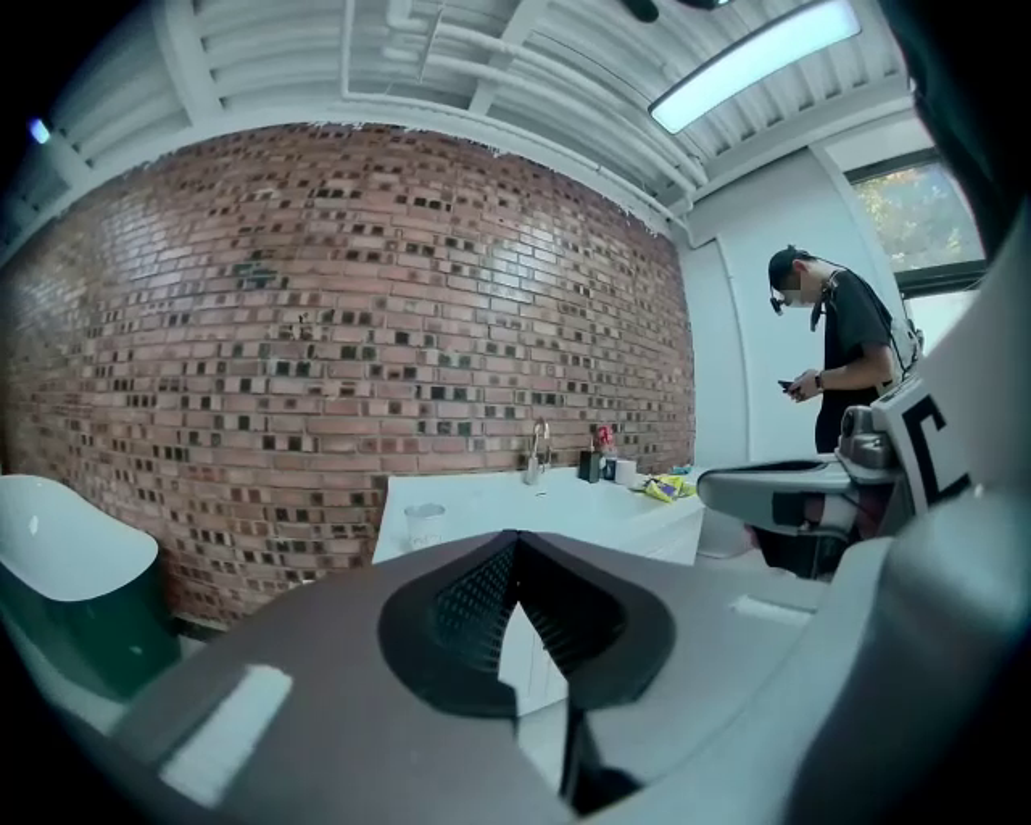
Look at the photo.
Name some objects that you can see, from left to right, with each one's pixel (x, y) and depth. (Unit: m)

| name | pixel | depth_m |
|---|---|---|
| clear plastic cup | [426, 522] | 0.395 |
| silver faucet | [535, 468] | 0.887 |
| white cup | [625, 474] | 0.933 |
| yellow sponge packet | [666, 489] | 0.734 |

